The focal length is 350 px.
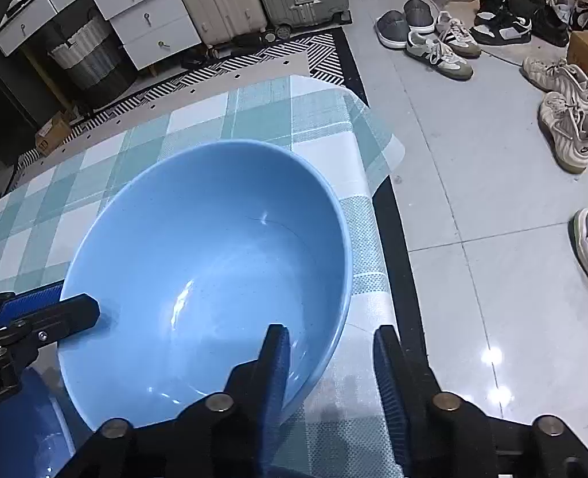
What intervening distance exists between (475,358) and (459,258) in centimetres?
21.1

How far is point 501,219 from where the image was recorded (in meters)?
0.672

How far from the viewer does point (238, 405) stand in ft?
0.251

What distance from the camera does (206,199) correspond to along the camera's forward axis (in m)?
0.213

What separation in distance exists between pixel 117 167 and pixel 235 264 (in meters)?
0.249

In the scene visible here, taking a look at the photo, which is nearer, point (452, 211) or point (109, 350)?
point (109, 350)

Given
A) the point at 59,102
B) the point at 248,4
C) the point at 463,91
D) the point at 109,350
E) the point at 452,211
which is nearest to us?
the point at 109,350

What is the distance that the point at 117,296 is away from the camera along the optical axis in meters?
0.193

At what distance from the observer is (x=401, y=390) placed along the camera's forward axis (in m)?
0.081

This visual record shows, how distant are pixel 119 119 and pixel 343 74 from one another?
1.013m

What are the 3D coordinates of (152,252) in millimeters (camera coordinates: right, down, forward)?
(-91, 8, 211)

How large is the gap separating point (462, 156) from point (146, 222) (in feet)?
2.598

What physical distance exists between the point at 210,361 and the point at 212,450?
13.8 centimetres

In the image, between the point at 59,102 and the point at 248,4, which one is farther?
the point at 59,102

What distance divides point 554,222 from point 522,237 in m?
0.096

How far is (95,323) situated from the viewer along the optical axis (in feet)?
0.552

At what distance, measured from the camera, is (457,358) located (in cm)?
56.5

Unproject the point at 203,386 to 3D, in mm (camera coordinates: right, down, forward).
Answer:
(-52, 82, 182)

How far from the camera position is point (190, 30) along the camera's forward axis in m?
1.292

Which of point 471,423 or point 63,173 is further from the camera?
point 63,173

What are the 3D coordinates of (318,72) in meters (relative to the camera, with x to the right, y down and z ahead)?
(0.073, -0.575, 1.116)

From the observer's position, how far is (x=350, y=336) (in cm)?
20.2

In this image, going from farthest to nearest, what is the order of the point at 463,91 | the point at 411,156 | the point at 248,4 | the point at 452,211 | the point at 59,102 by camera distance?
the point at 59,102 > the point at 248,4 > the point at 463,91 > the point at 411,156 > the point at 452,211
